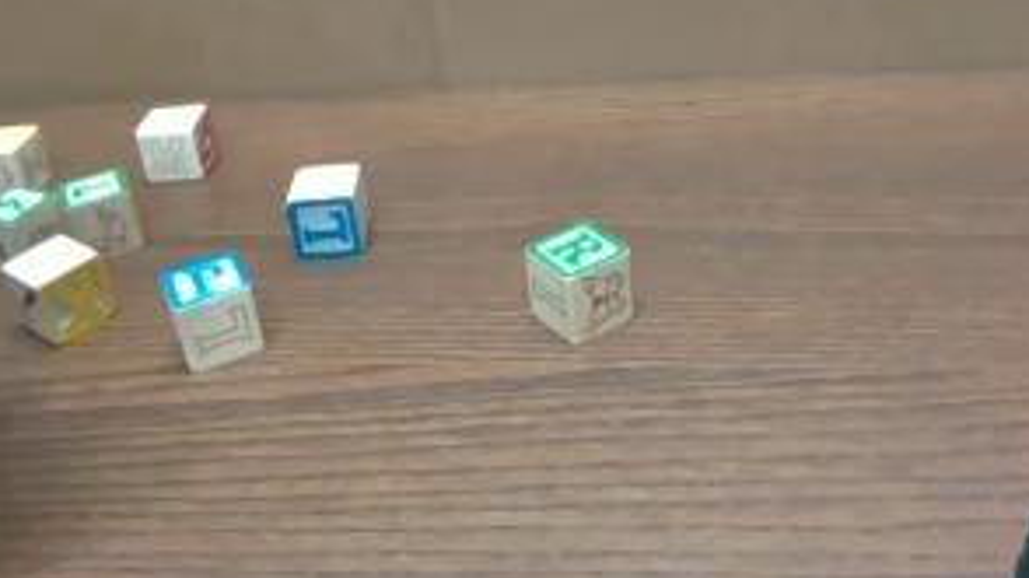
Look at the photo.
Drag the blue-faced cube seen at 330,218 horizontally toward the nearest side edge of the frame. Which of its sides is at the back, right or left?
right
If the green-faced cube seen at 572,260 and the blue-faced cube seen at 330,218 were packed in a box in reverse order from how the photo shows them, which side would the blue-faced cube seen at 330,218 be on, left or right?
right
Placing a thin print of this photo face down on a lightbox and looking down through the paper, which side would the wooden cube seen at 57,274 appear on: right or left?
right
To move the wooden cube seen at 57,274 off the picture by the shortest route, should it be slid right or left?
left
